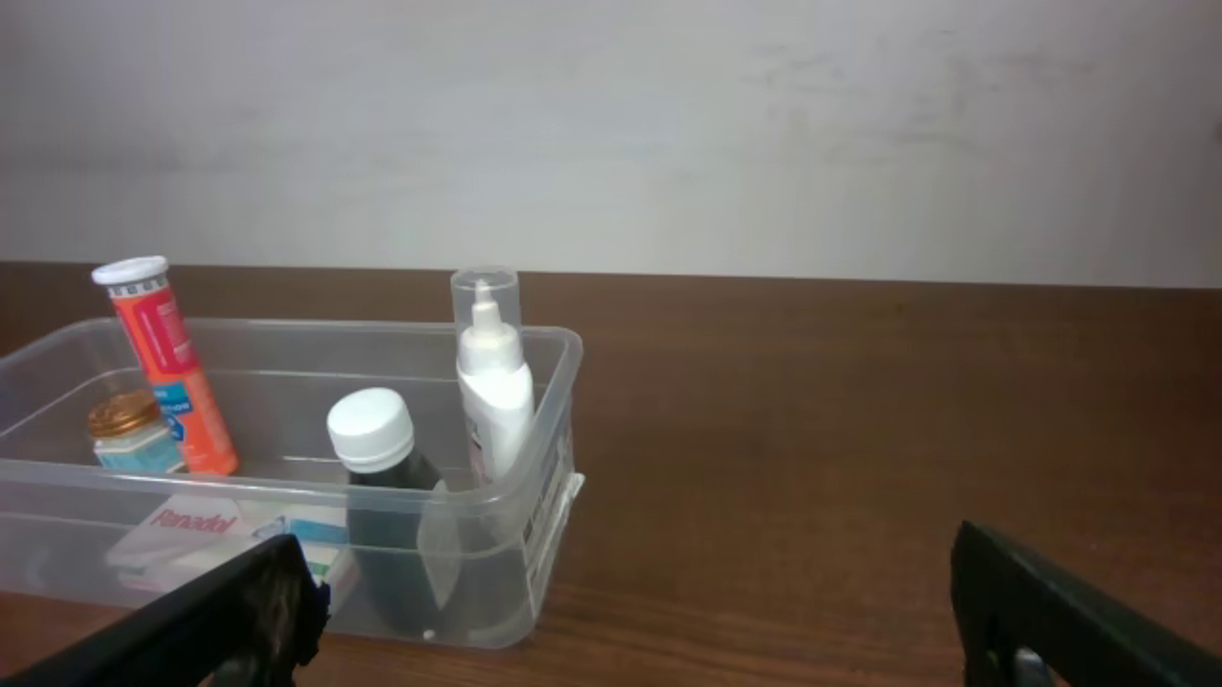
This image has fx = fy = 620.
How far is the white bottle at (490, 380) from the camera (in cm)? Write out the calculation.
Actual size ≈ 3.2 cm
Endpoints: (460, 385), (530, 374)
Size in pixels = √((530 - 460)² + (385 - 374)²) = 71 px
Depth = focal length × actual size / size in pixels = 620 × 3.2 / 71 = 27.9 cm
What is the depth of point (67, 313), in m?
0.637
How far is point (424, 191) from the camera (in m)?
0.641
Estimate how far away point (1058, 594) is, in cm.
7.1
